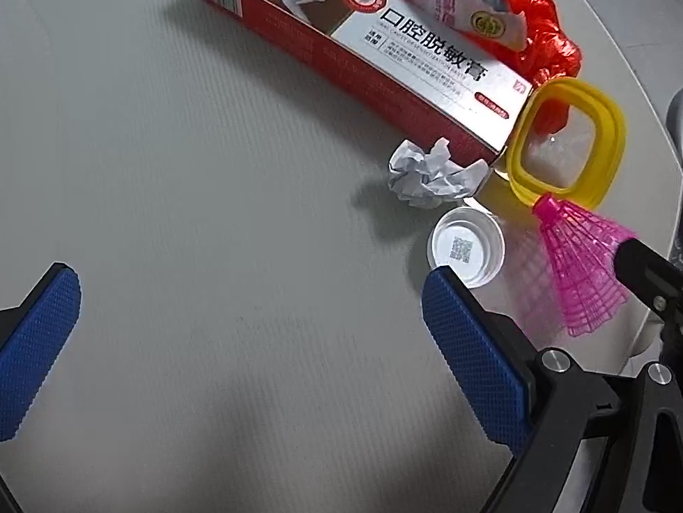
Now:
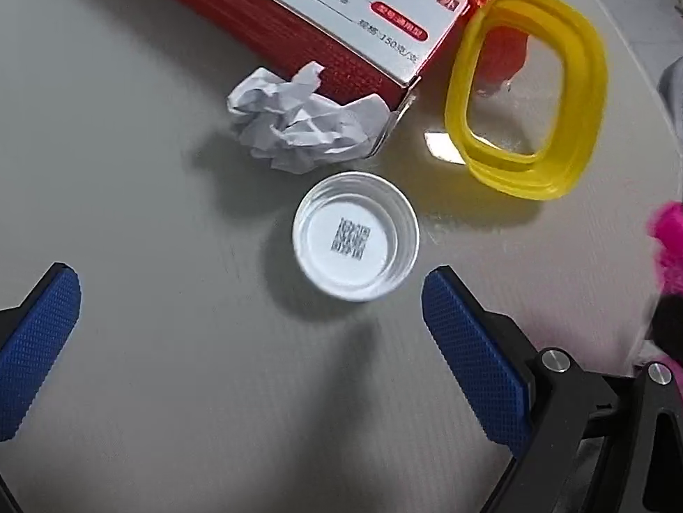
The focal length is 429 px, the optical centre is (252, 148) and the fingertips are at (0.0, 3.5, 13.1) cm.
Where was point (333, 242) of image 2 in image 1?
[450, 252]
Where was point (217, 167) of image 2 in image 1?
[371, 206]
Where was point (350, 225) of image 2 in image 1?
[461, 240]
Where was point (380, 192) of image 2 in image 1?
[479, 218]
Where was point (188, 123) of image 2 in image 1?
[347, 177]
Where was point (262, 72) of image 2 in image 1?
[407, 143]
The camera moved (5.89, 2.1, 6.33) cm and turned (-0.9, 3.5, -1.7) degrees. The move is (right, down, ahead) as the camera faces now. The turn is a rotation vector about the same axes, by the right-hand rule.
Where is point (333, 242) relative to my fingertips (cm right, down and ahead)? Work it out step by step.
Match in image 1: (450, 252)
Lens distortion: too large to triangulate
Estimated depth ≈ 13.4 cm
Right of the camera = (x - centre x) × depth / focal length = (333 - 252) × 13.4 / 429 = 2.5 cm
Down from the camera = (y - centre y) × depth / focal length = (242 - 148) × 13.4 / 429 = 2.9 cm
From the fingertips = (right, down, depth) - fingertips = (2.5, 2.9, 13.4) - (0.0, 3.5, 13.1) = (2.5, -0.6, 0.3) cm
Between the fingers? maybe
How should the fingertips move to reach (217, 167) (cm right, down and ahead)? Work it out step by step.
Match in image 1: (371, 206)
Lens distortion: small
Without the rotation = (371, 206) rotated by (0.9, -3.5, 1.7) degrees = (341, 201)
Parallax in x = 341 - 217 = 124 px
Pixels from centre = 341 - 252 = 89 px
Depth = (focal length × move right - pixels from centre × move ahead) / parallax = (429 × 5.89 - 89 × 6.33) / 124 = (2526.81 - 563.37) / 124 = 1963.44 / 124 = 15.8 cm
Right of the camera = (x - centre x) × depth / focal length = (217 - 252) × 15.8 / 429 = -1.3 cm
Down from the camera = (y - centre y) × depth / focal length = (167 - 148) × 15.8 / 429 = 0.7 cm
From the fingertips = (right, down, depth) - fingertips = (-1.3, 0.7, 15.8) - (0.0, 3.5, 13.1) = (-1.3, -2.8, 2.7) cm
Between the fingers? no
